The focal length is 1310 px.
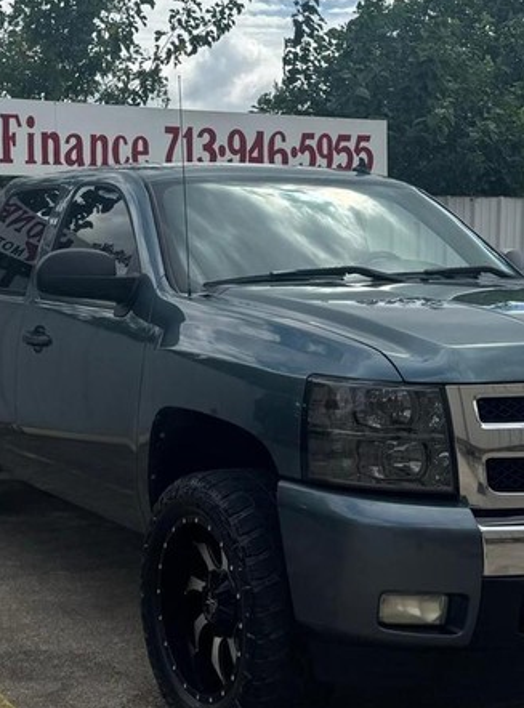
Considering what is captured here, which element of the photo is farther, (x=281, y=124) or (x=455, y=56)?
(x=455, y=56)

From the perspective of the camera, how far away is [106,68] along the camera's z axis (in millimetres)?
13615

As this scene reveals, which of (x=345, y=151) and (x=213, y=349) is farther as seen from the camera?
(x=345, y=151)

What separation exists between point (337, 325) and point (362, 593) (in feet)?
2.73

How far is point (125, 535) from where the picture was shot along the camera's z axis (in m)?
7.19

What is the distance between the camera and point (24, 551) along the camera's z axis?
6.83m

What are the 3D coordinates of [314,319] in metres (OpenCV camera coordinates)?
(0.17, -0.11, 4.09)

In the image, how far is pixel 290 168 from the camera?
18.9 feet

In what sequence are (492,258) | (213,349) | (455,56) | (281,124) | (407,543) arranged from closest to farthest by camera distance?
(407,543)
(213,349)
(492,258)
(281,124)
(455,56)

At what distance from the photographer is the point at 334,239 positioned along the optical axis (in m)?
5.23

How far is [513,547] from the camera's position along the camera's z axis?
3596 mm

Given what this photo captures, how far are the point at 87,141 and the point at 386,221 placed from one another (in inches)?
173

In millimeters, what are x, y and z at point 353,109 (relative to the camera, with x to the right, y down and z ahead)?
(922, -2471, 13184)

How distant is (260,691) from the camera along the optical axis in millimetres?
3900

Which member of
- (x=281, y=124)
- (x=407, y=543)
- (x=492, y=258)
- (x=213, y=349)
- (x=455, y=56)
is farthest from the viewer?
(x=455, y=56)

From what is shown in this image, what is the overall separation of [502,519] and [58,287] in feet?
6.74

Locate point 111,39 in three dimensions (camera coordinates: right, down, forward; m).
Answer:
(-1.54, -3.23, 13.52)

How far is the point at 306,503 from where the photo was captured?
3.74m

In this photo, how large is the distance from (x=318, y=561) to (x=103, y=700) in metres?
1.29

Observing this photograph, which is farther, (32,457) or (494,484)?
(32,457)

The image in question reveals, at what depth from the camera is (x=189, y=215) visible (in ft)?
16.9

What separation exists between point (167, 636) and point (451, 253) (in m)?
2.10

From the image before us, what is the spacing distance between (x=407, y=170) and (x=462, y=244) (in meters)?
7.68
